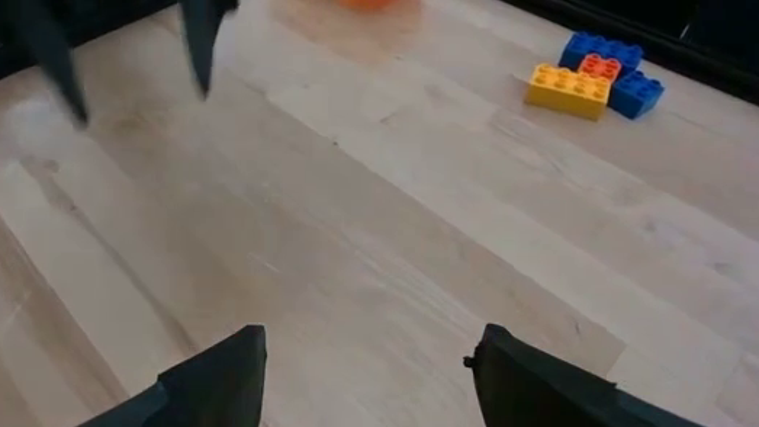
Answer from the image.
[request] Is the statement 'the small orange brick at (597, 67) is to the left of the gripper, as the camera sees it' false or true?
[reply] False.
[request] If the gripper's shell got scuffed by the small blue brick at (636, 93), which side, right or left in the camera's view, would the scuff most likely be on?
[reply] Right.
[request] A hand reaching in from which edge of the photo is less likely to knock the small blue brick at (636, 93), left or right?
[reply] Left.
